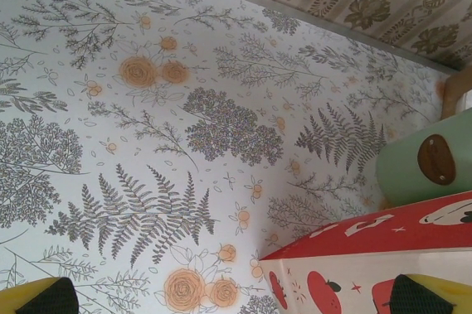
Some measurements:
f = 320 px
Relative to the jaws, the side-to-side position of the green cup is 9.3 inches to the right.
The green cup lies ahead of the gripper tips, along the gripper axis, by 10.1 inches.
